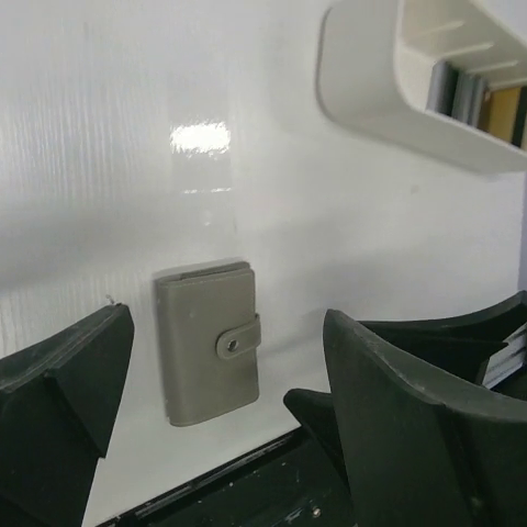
Identify whether the grey wallet is left or right of the gripper in the image. Reply in plain English.
Left for the grey wallet.
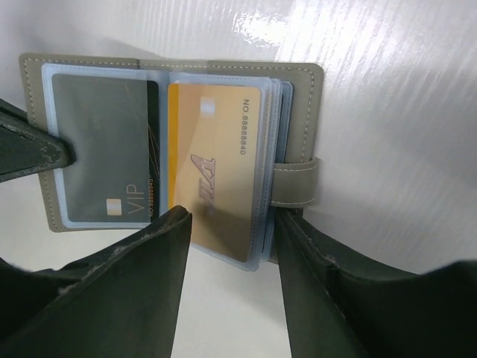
Identify whether the card holder seen at column 295, row 174 is left or right of the gripper in the image. Reply in plain English.
Right for the card holder seen at column 295, row 174.
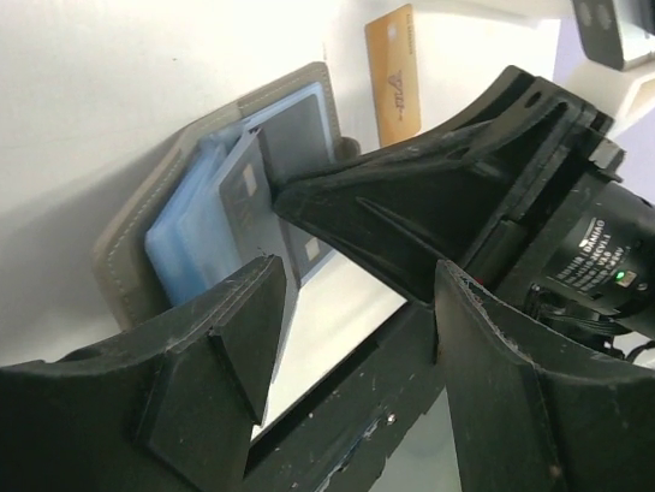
Identify whether the gold card is left or right of the gripper in the image. Reply in plain English.
Right for the gold card.
